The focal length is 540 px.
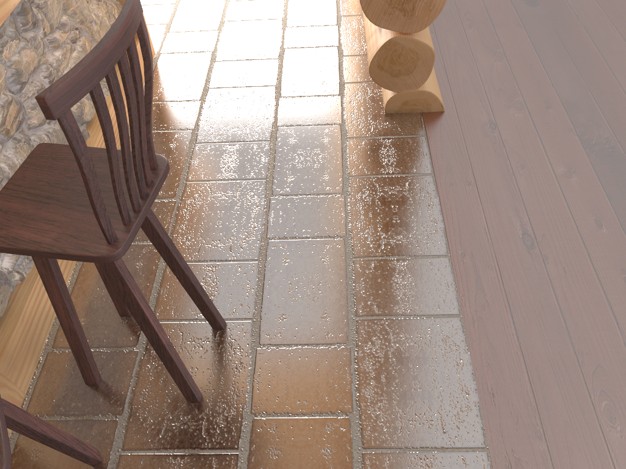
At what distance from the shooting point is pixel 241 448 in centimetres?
183

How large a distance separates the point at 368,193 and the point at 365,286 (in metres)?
0.55

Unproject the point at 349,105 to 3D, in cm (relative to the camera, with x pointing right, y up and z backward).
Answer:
(21, 73, -307)

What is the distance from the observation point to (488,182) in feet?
8.57

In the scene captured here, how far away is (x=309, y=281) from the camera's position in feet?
7.47

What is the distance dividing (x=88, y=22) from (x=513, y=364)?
2495mm

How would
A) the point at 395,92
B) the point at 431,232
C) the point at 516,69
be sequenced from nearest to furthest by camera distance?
the point at 431,232, the point at 395,92, the point at 516,69

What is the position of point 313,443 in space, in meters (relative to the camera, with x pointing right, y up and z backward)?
(0.00, -0.71, -1.83)

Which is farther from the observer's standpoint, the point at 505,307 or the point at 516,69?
the point at 516,69

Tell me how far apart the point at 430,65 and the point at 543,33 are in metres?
1.19

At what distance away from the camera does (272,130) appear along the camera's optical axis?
296 centimetres

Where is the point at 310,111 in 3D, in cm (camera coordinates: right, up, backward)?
(-1, 70, -306)

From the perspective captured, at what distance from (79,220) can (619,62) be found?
3189 millimetres

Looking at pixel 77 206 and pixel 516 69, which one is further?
pixel 516 69

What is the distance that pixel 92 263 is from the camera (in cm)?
240

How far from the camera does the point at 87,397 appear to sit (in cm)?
198

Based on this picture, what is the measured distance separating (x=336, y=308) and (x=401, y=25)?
56.0 inches

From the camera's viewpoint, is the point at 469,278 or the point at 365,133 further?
the point at 365,133

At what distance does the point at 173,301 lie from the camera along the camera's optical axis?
2245 mm

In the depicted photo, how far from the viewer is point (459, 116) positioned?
9.70 ft

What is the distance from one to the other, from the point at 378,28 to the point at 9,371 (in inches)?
90.6

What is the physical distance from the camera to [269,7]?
3.91 m

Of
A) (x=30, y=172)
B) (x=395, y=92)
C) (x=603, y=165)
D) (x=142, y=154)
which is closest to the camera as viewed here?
(x=142, y=154)
